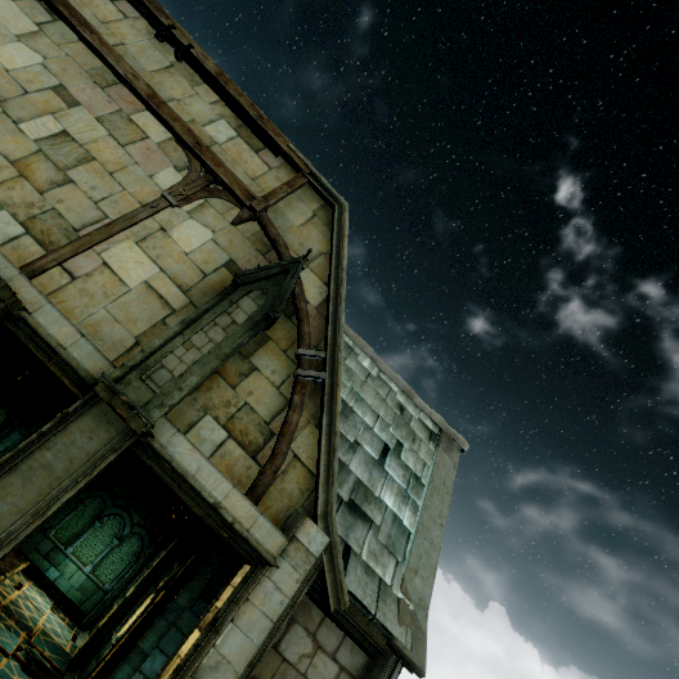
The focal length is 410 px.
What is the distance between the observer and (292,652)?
6312mm

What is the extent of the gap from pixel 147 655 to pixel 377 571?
16.2 feet

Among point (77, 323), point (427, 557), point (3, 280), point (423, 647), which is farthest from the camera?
point (427, 557)

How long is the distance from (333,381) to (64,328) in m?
4.30

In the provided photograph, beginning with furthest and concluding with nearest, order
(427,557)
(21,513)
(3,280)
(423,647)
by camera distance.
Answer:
(427,557), (423,647), (3,280), (21,513)

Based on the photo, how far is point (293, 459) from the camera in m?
7.00

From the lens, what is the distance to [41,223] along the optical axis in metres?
6.46

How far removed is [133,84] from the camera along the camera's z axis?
25.7 feet

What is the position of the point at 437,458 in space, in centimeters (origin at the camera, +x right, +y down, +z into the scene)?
(240, 290, 1028)

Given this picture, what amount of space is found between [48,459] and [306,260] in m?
4.95

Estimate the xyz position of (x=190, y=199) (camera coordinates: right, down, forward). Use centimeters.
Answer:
(-286, -269, 777)

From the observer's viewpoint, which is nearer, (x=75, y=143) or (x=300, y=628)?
(x=300, y=628)

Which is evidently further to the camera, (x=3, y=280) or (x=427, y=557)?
(x=427, y=557)

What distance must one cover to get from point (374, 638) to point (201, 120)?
10157 mm

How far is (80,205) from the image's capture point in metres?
6.82

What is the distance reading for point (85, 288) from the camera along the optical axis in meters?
6.43

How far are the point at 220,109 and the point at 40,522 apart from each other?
8.29m

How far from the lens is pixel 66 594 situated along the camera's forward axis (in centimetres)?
1478

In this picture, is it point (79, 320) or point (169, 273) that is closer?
point (79, 320)

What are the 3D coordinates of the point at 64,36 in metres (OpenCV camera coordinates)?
(-5.40, -5.95, 7.76)

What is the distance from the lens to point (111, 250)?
22.3 feet

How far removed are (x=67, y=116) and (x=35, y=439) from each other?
577 cm

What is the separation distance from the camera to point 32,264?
20.2 feet
